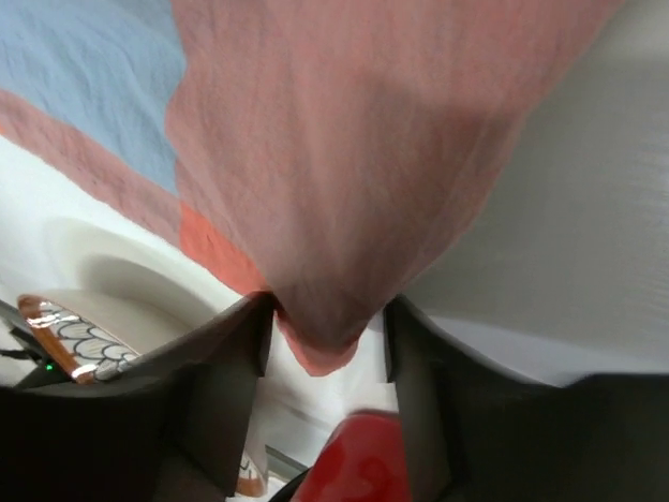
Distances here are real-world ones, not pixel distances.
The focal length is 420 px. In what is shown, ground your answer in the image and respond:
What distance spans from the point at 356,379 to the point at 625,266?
0.429 feet

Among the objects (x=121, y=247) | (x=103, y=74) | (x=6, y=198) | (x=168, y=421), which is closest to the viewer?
(x=168, y=421)

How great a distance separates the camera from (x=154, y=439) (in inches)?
2.42

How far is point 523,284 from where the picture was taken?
0.117 meters

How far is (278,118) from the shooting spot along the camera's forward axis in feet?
0.330

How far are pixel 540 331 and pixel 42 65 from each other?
0.176 meters

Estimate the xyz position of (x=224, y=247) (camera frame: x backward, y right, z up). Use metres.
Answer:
(-0.144, -0.037, 0.001)

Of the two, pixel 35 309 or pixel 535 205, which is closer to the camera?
pixel 535 205

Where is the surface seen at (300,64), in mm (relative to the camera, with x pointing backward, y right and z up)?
(-90, -7, 40)

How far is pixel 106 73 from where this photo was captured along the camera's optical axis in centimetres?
12.3

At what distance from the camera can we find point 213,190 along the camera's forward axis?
0.125 m

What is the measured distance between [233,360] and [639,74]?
10.3 centimetres

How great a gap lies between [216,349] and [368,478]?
12.2cm

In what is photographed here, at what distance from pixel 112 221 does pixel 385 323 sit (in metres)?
0.160

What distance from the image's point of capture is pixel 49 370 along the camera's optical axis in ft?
1.649

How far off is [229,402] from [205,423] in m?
0.016

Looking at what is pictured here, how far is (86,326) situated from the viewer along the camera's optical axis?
0.319 meters

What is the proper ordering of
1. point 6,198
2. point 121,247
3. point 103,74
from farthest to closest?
point 6,198 → point 121,247 → point 103,74

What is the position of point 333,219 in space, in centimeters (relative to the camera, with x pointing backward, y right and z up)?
(-10.8, 0.0, 0.8)

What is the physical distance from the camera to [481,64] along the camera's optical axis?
0.075 m

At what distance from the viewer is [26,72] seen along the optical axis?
14.0 centimetres

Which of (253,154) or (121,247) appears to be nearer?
(253,154)

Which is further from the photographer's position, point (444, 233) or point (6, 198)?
point (6, 198)
